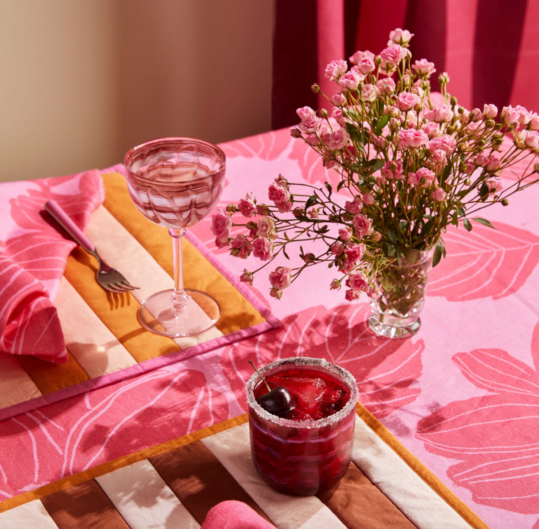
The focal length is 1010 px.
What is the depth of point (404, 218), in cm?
85.9
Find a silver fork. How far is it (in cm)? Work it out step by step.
Position in the image: (81, 239)
Endpoints: (48, 200), (124, 292)
Apparent size = √((124 - 48)² + (292 - 200)²) = 119 px
Real size ≈ 12.1 cm
Depth = focal length · real size / apparent size = 1010 · 12.1 / 119 = 102.7 cm
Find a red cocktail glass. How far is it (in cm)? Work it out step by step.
Position in the image: (306, 438)
Endpoints: (296, 495), (308, 358)
Apparent size = √((308 - 296)² + (495 - 358)²) = 138 px
Real size ≈ 10.3 cm
Depth = focal length · real size / apparent size = 1010 · 10.3 / 138 = 75.4 cm
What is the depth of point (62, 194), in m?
1.106
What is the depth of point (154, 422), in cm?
83.5
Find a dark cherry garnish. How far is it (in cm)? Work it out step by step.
Position in the image: (275, 398)
Endpoints: (248, 361), (288, 412)
Apparent size = √((288 - 248)² + (412 - 361)²) = 65 px
Real size ≈ 4.8 cm
Depth = focal length · real size / apparent size = 1010 · 4.8 / 65 = 74.6 cm
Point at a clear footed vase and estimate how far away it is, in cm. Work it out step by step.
Position in the image: (400, 297)
Endpoints: (384, 336), (420, 252)
Apparent size = √((420 - 384)² + (336 - 252)²) = 91 px
Real size ≈ 8.3 cm
Depth = focal length · real size / apparent size = 1010 · 8.3 / 91 = 92.1 cm
